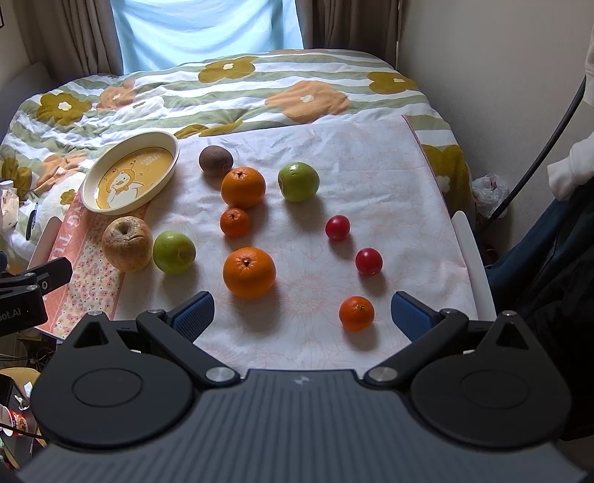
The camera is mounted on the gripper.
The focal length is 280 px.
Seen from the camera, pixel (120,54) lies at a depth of 118.8 centimeters.
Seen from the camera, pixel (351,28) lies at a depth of 120.5 centimeters.
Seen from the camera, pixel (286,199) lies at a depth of 38.5 centimeters.
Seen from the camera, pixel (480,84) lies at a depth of 72.4 centimeters.
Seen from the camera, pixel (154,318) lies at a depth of 8.2 centimeters.
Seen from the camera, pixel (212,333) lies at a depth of 27.7 centimeters.
